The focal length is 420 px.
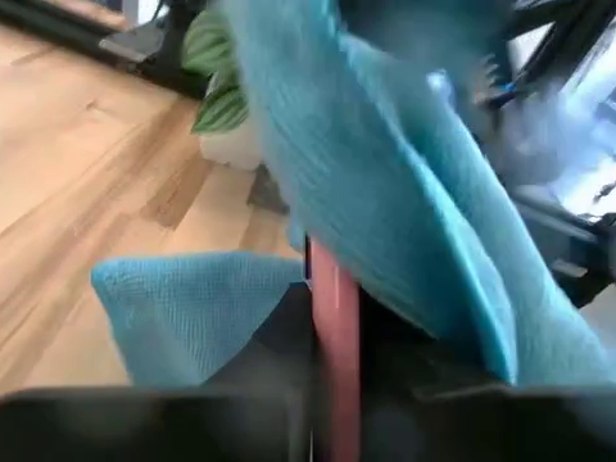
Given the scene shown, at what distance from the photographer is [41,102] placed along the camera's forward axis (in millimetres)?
355

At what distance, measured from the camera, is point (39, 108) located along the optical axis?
13.65 inches

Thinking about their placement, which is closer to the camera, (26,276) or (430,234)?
(430,234)

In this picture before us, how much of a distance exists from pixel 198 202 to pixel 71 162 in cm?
9.9

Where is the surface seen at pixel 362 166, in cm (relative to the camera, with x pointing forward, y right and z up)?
(7.4, 1.0, 1.1)

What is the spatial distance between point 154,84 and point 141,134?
112 mm

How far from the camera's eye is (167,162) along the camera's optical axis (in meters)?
0.352

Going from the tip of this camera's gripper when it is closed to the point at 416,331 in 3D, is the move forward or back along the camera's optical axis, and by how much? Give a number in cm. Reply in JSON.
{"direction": "back", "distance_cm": 3.3}

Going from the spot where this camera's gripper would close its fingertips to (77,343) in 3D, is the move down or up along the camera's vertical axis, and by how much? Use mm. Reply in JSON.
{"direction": "down", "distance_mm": 36}

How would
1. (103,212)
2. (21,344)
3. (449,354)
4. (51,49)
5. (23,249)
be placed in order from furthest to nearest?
1. (51,49)
2. (103,212)
3. (23,249)
4. (21,344)
5. (449,354)

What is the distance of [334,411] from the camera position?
0.076 m

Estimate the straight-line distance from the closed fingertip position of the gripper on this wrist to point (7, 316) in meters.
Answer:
0.183

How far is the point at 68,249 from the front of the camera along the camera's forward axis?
0.246 metres

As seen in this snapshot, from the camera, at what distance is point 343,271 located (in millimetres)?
78

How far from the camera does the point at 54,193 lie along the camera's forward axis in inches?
10.91

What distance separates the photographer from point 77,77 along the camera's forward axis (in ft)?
1.336

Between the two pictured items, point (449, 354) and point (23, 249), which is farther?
point (23, 249)

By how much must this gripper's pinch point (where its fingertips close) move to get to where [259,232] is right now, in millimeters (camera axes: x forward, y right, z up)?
(215, -44, 19)

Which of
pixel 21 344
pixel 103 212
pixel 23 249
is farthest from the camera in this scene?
pixel 103 212

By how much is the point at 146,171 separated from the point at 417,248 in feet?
0.995

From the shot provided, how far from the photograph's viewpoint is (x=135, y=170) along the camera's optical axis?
1.077 ft

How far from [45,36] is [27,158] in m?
0.225

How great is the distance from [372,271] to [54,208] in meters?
0.263

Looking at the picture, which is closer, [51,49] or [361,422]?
[361,422]

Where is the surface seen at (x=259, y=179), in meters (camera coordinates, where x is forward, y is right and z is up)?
(0.379, -0.044, 0.047)

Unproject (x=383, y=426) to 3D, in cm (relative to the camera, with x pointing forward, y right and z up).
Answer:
(7.4, 1.3, -3.5)

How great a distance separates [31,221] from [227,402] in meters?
0.273
